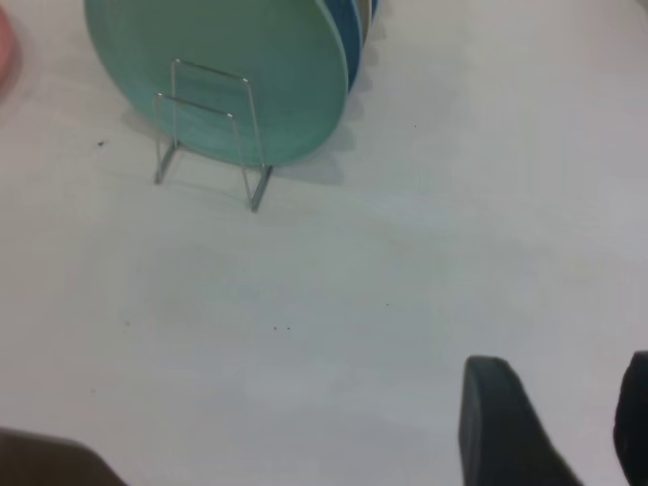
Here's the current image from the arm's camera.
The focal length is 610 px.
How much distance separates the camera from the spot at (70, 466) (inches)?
15.6 inches
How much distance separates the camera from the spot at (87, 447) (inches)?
15.8 inches
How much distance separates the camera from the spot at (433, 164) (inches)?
21.5 inches
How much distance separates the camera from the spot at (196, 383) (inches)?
16.9 inches
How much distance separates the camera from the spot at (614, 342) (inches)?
18.5 inches
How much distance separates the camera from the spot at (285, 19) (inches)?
16.8 inches
